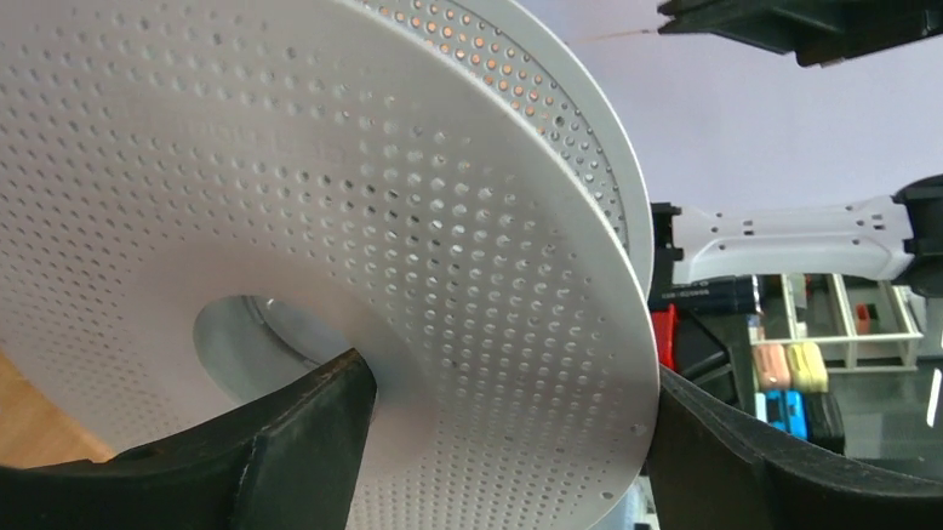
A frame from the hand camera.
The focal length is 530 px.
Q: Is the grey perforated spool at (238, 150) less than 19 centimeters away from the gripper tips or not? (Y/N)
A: Y
